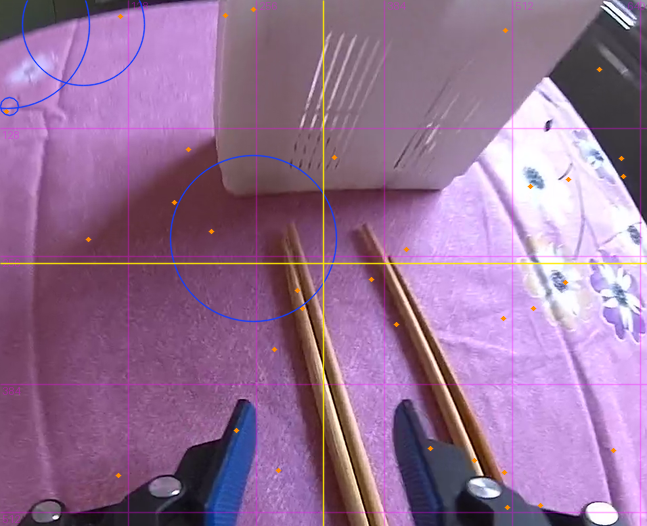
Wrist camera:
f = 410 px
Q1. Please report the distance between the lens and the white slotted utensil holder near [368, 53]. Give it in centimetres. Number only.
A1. 12.7

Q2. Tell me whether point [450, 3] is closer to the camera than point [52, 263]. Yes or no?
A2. Yes.

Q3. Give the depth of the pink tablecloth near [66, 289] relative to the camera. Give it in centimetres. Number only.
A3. 15.2

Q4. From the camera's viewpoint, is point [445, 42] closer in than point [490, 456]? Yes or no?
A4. Yes.

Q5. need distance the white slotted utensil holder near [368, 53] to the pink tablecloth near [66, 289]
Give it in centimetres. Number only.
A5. 15.4

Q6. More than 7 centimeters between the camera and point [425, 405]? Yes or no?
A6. Yes.

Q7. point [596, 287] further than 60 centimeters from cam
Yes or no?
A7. No.

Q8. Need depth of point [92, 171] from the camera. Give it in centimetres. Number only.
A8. 18.2

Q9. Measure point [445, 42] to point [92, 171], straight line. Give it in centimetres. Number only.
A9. 17.4

